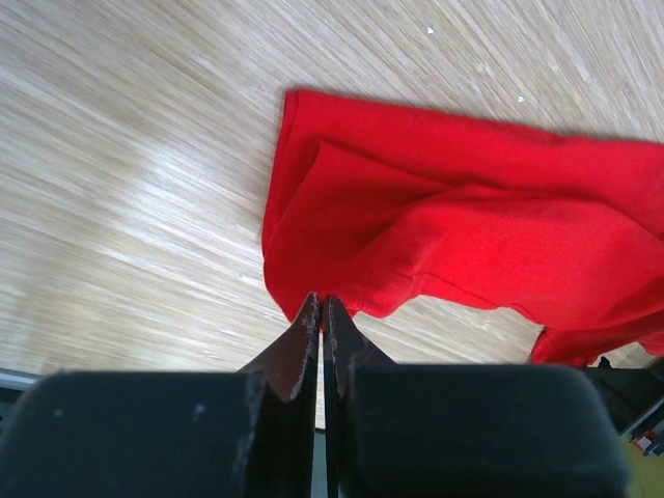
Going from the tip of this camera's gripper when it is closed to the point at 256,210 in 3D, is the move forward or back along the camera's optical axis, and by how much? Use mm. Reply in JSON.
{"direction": "forward", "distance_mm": 89}

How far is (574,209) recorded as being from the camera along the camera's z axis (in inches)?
11.87

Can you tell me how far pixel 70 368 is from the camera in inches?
10.10

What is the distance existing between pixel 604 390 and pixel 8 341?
1.574 feet

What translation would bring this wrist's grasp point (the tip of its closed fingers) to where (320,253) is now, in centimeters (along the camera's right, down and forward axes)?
(-0.5, -1.7, 10.4)

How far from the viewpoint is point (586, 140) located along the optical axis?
0.284 m

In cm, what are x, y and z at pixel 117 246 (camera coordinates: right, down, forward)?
(-11.9, -0.3, 22.3)

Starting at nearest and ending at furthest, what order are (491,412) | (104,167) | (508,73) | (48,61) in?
(491,412)
(48,61)
(104,167)
(508,73)

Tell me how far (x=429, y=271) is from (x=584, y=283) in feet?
0.529

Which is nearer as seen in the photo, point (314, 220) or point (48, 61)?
point (48, 61)

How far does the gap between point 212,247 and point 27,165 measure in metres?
0.097

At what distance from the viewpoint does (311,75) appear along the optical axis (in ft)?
0.679

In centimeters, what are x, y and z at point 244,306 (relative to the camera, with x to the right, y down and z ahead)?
(-6.0, 3.7, 27.5)

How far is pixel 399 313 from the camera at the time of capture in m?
0.329

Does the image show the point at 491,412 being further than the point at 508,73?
No

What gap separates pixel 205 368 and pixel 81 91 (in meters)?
0.195

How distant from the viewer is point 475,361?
0.417 metres

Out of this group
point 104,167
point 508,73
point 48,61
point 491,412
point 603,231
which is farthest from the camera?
point 603,231

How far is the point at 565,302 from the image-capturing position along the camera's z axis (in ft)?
1.192

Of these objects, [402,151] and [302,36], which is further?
[402,151]

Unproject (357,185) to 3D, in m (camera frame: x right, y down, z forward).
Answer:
(0.015, -0.039, 0.243)

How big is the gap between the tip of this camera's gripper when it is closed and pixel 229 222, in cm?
11.1

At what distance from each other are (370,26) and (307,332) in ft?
0.554

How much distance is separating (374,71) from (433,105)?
0.044m

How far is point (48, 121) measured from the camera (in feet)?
0.595

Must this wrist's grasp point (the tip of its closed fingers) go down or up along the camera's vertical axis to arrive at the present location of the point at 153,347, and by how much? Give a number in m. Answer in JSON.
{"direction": "down", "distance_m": 0.045}

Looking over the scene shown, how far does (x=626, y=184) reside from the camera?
0.318m
